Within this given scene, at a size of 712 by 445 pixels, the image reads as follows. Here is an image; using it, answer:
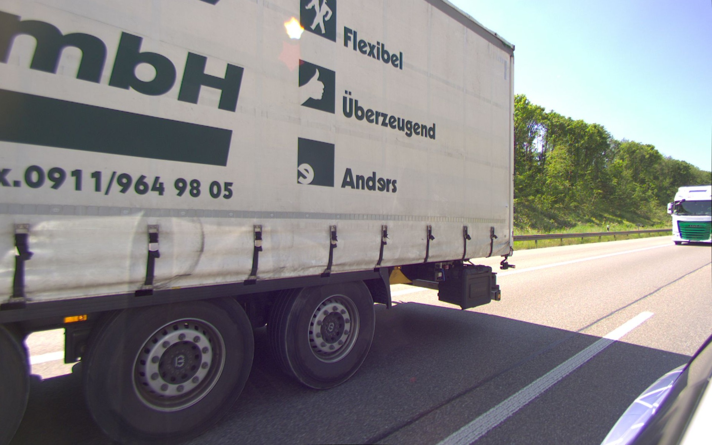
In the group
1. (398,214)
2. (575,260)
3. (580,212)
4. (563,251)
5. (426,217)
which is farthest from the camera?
(580,212)

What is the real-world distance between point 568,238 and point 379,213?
28.0 metres

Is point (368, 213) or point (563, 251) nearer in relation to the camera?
point (368, 213)

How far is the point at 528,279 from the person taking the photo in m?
9.44

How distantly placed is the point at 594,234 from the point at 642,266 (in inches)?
729

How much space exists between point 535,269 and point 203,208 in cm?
1114

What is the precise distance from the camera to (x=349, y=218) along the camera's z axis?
337cm

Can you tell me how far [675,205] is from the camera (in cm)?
2546

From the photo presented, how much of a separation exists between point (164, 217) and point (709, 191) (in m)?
32.7

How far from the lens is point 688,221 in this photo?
80.6 ft

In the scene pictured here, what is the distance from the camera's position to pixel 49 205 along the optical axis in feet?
6.15

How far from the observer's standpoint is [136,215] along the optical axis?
223 cm

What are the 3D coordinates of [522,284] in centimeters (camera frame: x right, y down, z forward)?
(398, 149, 858)

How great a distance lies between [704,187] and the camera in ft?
83.1

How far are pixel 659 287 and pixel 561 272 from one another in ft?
8.12

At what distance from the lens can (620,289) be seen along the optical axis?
26.4ft

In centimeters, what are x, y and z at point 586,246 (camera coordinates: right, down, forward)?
(1361, 159, 2133)

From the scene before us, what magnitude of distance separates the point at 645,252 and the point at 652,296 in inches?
525

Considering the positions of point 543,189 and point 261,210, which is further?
point 543,189

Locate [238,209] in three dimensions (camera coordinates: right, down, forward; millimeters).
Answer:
(-889, -67, 2895)

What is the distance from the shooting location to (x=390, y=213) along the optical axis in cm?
350

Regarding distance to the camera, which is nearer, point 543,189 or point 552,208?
point 552,208

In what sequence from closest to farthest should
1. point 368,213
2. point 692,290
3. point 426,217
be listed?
point 368,213
point 426,217
point 692,290
